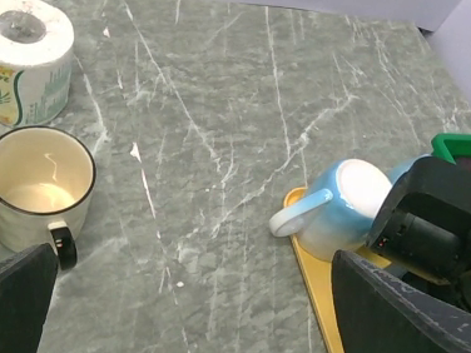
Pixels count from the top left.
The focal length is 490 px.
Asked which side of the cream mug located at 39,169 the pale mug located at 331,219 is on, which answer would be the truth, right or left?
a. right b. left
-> a
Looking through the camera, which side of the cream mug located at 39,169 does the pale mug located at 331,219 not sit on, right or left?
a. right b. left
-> b
